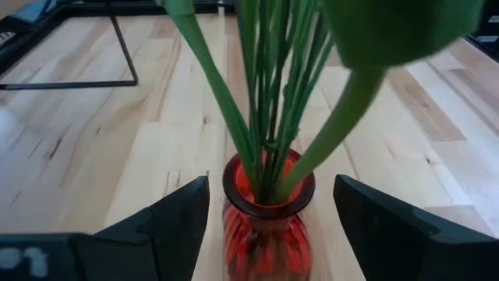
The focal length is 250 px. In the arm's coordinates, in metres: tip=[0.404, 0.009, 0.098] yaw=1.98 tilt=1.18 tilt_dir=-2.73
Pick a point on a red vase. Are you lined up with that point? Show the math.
Red vase: pixel (267, 249)
Going straight down, the gripper lands at: (274, 186)
Error right in the picture ≈ -0.003 m
Error up in the picture ≈ -0.014 m
Picture right, in the arm's axes = (cos(yaw), sin(yaw)) = (cos(1.98), sin(1.98)) = (-0.398, 0.917)
Picture up, in the arm's axes = (-sin(yaw), cos(yaw)) = (-0.917, -0.398)
Move = error right × picture right + error up × picture up = -0.003 × (-0.398, 0.917) + (-0.014) × (-0.917, -0.398) = (0.014, 0.003) m
New position = tip + move = (0.404, 0.009) + (0.014, 0.003) = (0.418, 0.012) m
Length of the move = √(0.014² + 0.003²) = 0.014 m
Lined up (within 0.02 m)? 0.014 < 0.02, so yes
